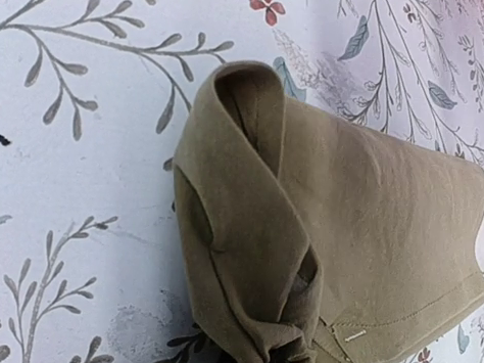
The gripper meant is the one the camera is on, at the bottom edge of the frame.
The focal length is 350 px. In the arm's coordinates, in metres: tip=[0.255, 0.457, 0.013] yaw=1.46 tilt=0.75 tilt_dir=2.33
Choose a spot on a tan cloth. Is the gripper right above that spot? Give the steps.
Tan cloth: at (327, 229)
Where the gripper would land: (244, 354)
Error right in the image ≈ 0.031 m
Error up in the image ≈ 0.038 m
Image right, in the arm's axes = (cos(yaw), sin(yaw)) = (cos(1.46), sin(1.46)) = (0.111, 0.994)
Image up, in the arm's axes = (-sin(yaw), cos(yaw)) = (-0.994, 0.111)
Move = error right * image right + error up * image up = 0.031 * (0.111, 0.994) + 0.038 * (-0.994, 0.111) = (-0.034, 0.035) m
New position = tip + move = (0.255, 0.457) + (-0.034, 0.035) = (0.221, 0.492) m
Length of the move = sqrt((-0.034)^2 + 0.035^2) = 0.049 m
Lined up (within 0.02 m)? 0.049 >= 0.02, so no
